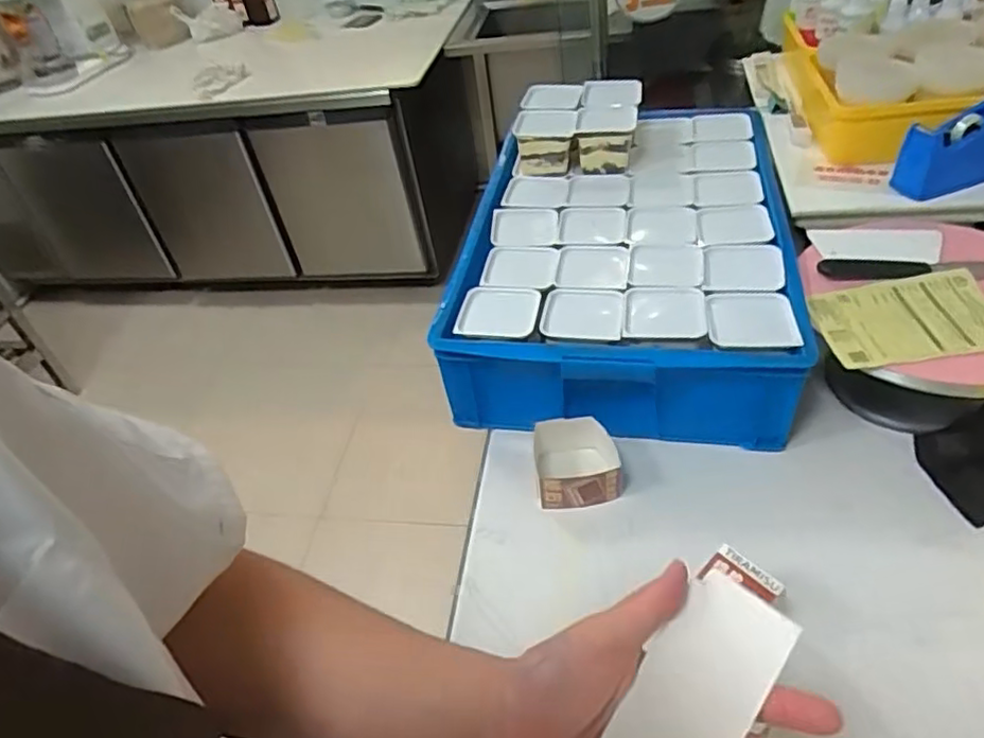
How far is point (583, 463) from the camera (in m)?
0.771
